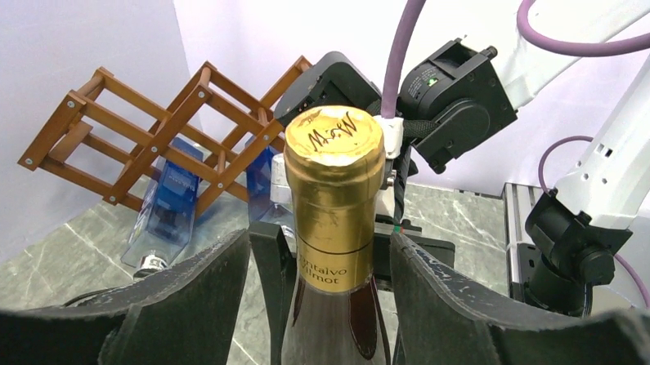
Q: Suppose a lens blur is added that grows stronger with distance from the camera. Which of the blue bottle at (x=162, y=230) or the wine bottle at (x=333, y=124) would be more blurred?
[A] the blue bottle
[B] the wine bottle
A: A
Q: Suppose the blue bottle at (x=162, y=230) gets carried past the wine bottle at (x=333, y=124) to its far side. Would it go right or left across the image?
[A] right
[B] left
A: A
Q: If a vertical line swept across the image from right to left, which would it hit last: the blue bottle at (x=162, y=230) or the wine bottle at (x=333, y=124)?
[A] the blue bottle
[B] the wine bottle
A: A
